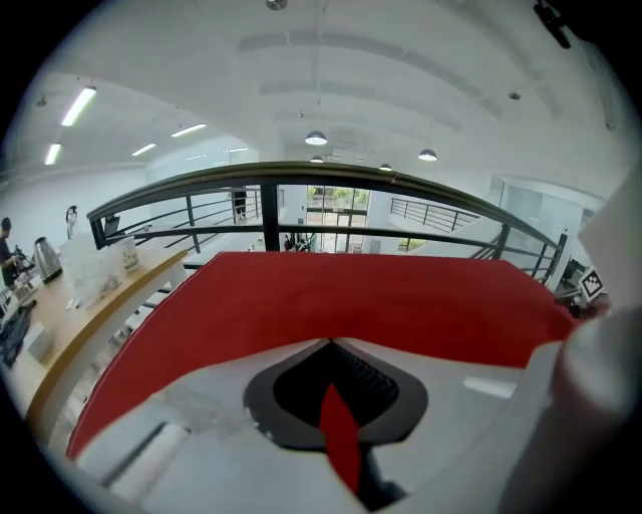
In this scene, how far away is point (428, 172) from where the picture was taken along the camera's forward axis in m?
4.66

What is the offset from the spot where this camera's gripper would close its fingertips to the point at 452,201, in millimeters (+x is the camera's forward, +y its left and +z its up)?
(423, -559, 321)

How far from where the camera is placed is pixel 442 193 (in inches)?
20.08

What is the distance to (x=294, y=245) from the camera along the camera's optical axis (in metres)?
8.19

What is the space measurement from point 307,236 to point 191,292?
812.7cm

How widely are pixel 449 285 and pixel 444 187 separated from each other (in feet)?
1.57

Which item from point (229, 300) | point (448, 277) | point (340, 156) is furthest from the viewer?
point (340, 156)

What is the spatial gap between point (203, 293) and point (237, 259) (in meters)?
0.13

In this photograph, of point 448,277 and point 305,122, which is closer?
point 448,277

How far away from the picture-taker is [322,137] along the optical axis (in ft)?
9.93

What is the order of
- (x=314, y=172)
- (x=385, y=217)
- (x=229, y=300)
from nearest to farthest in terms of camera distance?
(x=229, y=300), (x=314, y=172), (x=385, y=217)

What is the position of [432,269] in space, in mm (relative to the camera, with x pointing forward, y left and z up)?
(360, -289, -23)

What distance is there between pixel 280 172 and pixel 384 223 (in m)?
8.51

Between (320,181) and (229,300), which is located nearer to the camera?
(229,300)

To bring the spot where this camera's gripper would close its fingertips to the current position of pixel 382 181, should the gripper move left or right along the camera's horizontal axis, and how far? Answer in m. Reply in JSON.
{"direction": "right", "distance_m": 0.195}

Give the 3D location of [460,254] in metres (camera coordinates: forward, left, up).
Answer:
(2.432, -2.695, 0.131)

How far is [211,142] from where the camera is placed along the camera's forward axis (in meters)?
3.41

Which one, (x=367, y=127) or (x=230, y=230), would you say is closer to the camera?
(x=230, y=230)

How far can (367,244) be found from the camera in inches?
335.27

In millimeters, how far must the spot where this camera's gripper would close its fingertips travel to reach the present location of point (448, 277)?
385

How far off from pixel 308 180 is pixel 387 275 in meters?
0.40

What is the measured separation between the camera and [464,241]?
67.0 centimetres

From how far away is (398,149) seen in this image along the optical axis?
4999mm

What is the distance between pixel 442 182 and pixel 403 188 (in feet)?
18.89

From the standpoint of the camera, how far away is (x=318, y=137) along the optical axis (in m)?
3.00

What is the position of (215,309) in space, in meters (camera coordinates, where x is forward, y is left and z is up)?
(0.190, 0.166, -0.073)
